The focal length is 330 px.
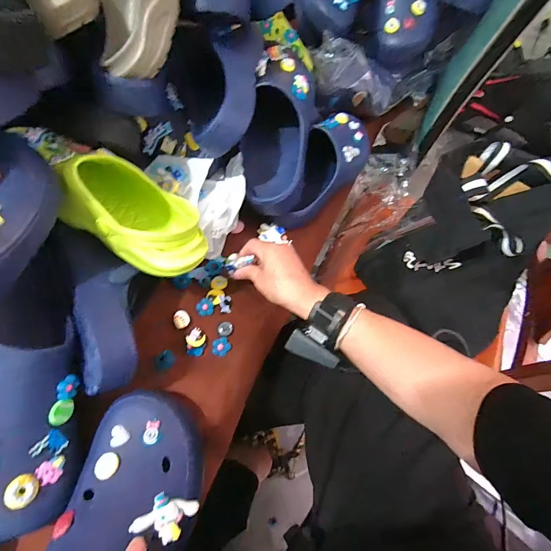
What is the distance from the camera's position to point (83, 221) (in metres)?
0.40

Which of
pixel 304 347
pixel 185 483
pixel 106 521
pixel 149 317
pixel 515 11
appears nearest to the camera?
pixel 106 521

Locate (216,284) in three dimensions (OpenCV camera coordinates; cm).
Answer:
(-9.0, 1.4, 50.2)

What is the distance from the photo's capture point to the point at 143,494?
31.5 cm

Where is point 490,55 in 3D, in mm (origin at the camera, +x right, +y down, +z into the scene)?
(432, -442, 663)

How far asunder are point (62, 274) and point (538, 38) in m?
2.16

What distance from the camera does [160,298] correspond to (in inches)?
18.98

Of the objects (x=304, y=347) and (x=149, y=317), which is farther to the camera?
(x=149, y=317)

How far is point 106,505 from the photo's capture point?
0.30m

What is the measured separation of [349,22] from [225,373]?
0.71 metres

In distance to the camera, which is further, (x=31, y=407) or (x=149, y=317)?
(x=149, y=317)

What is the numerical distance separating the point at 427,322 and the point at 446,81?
2.000 feet

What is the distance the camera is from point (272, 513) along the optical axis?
860mm

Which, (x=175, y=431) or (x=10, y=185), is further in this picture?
(x=175, y=431)

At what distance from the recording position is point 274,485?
880mm

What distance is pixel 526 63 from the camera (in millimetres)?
1447

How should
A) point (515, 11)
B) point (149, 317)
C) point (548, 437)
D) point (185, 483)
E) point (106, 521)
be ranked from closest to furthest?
point (548, 437), point (106, 521), point (185, 483), point (149, 317), point (515, 11)

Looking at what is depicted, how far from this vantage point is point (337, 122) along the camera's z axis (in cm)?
63.4

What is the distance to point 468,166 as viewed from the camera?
69.6 centimetres

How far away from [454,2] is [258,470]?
1.05 meters

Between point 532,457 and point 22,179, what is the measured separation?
504mm

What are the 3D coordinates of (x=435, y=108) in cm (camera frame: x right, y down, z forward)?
(40.3, -42.1, 83.1)

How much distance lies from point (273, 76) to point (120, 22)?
222 mm
